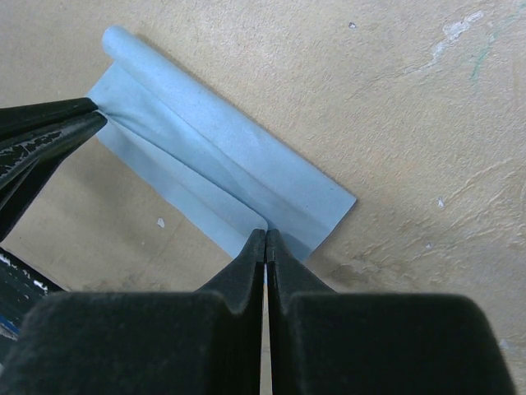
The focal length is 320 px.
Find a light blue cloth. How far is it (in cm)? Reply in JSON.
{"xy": [216, 166], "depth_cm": 16.0}
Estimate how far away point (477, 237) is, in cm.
13.2
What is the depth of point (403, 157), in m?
0.133
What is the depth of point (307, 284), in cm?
8.5
